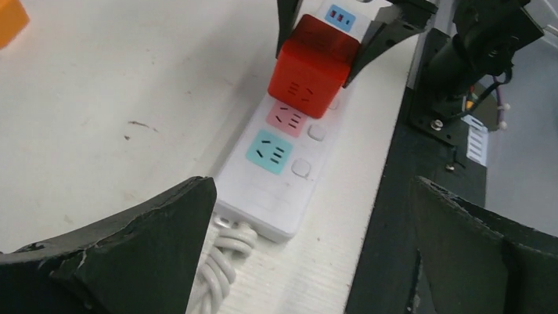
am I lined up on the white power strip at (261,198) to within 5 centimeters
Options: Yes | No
No

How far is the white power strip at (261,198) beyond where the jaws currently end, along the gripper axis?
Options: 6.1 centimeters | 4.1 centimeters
6.1 centimeters

